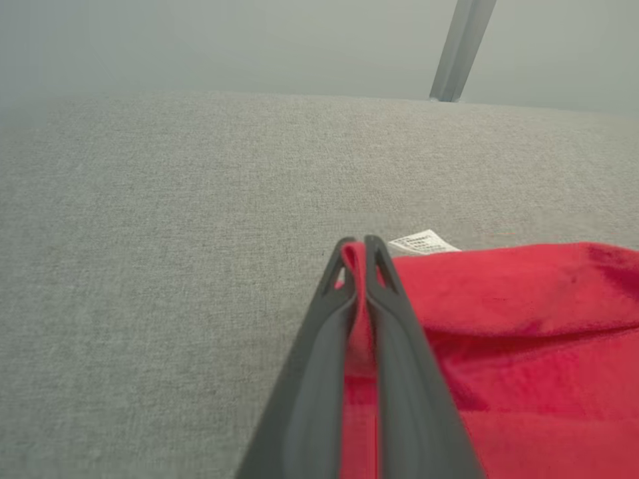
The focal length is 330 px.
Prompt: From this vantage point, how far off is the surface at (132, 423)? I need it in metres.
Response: 0.133 m

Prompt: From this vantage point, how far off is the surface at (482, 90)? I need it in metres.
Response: 0.642 m

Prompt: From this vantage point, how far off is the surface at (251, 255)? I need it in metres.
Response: 0.185 m

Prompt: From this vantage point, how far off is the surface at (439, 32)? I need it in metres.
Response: 0.555 m

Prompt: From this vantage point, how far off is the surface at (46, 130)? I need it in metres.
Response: 0.271 m

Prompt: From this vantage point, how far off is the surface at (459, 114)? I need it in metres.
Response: 0.335 m

